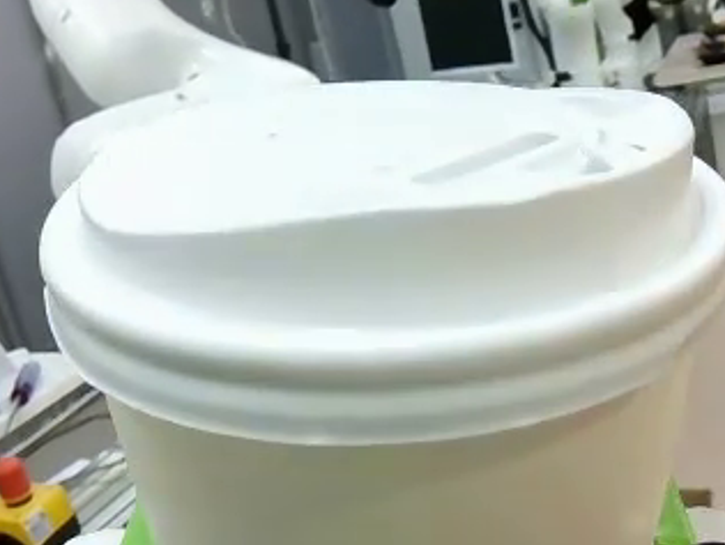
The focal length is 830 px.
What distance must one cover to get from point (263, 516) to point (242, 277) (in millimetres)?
25

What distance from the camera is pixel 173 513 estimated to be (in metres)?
0.088

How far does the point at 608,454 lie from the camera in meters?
0.080

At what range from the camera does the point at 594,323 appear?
7.1cm

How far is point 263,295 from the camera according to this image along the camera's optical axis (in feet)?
0.234

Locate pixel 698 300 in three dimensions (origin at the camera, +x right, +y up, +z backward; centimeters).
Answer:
(3.3, -0.3, -7.7)

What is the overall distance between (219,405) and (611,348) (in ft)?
0.114

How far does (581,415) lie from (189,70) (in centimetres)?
64.1

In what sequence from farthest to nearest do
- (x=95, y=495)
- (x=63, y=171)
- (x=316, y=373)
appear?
(x=95, y=495) > (x=63, y=171) > (x=316, y=373)

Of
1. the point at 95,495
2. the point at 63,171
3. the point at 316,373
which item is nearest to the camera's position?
the point at 316,373

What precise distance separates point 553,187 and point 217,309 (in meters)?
0.031

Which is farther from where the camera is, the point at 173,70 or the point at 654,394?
the point at 173,70

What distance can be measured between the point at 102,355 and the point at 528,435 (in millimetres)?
41

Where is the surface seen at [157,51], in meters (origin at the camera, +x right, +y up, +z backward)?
(-0.169, 0.181, -0.661)

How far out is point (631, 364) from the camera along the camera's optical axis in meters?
0.073

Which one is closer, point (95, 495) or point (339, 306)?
point (339, 306)

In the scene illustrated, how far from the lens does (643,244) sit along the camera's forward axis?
74 millimetres

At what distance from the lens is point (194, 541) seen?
0.087 metres

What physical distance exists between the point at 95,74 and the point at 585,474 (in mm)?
665

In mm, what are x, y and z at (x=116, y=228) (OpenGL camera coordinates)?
(-23, 4, -76)

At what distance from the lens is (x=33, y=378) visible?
0.959 metres

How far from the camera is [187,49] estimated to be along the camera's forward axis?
67.0 centimetres
